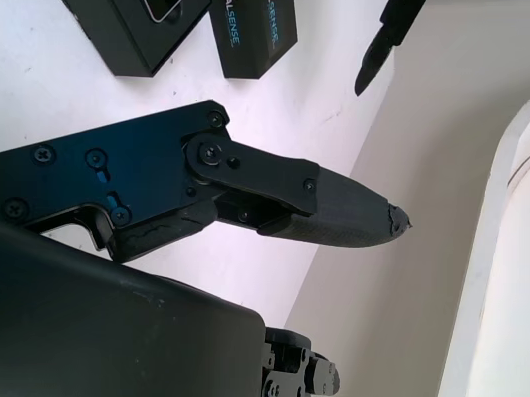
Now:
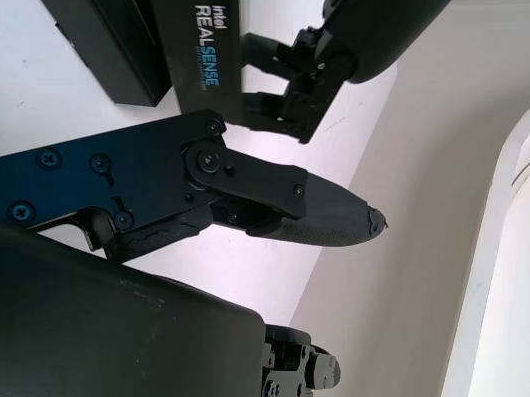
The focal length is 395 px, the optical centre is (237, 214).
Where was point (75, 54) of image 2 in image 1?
[78, 26]
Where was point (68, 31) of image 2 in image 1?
[72, 3]
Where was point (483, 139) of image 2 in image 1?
[481, 134]
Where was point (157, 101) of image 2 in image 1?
[154, 71]
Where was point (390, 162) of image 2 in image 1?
[389, 158]
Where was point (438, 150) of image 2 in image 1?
[436, 145]
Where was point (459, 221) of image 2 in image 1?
[458, 214]
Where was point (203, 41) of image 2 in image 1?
moved
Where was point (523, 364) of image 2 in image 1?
[524, 355]
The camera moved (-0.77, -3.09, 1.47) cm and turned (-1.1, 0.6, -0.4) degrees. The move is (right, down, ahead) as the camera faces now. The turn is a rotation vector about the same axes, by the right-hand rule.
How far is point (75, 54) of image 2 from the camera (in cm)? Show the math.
In image 1: (78, 26)
Lens distortion: small
Without the rotation = (78, 26) rotated by (1.1, -0.6, 0.4) degrees = (73, 15)
Parallax in y = 15 - 54 = -39 px
Pixels from centre = 15 - 214 = -199 px
Depth = (focal length × move down - pixels from centre × move ahead) / parallax = (395 × (-3.09) - (-199) × 1.47) / (-39) = (-1220.55 - (-292.53)) / (-39) = -928.02 / (-39) = 23.8 cm
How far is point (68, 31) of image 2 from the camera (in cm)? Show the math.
In image 1: (72, 3)
Lens distortion: small
Without the rotation = (72, 3) rotated by (1.1, -0.6, 0.4) degrees = (67, -9)
Parallax in y = -9 - 31 = -40 px
Pixels from centre = -9 - 214 = -223 px
Depth = (focal length × move down - pixels from centre × move ahead) / parallax = (395 × (-3.09) - (-223) × 1.47) / (-40) = (-1220.55 - (-327.81)) / (-40) = -892.74 / (-40) = 22.3 cm
